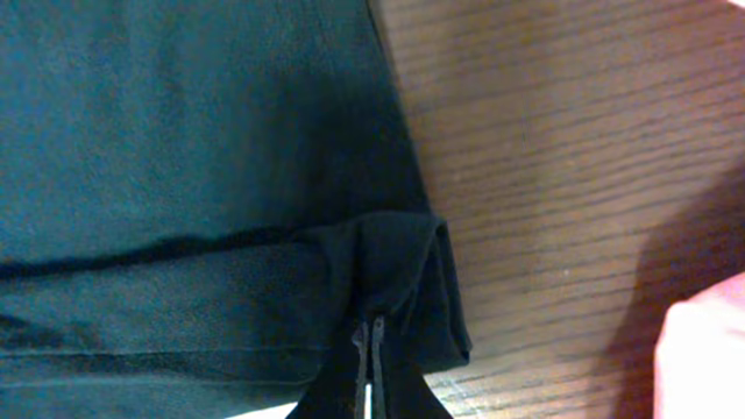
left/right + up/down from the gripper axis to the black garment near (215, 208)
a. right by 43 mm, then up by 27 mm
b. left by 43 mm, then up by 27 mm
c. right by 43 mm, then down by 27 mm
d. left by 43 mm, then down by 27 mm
b. left by 43 mm, then up by 27 mm
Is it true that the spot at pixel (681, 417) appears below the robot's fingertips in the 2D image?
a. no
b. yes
b. yes
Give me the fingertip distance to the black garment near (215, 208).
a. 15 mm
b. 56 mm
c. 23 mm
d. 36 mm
b. 56 mm
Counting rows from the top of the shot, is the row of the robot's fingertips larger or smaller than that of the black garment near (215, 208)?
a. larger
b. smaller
a. larger
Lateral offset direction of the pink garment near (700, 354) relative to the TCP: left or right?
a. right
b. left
a. right
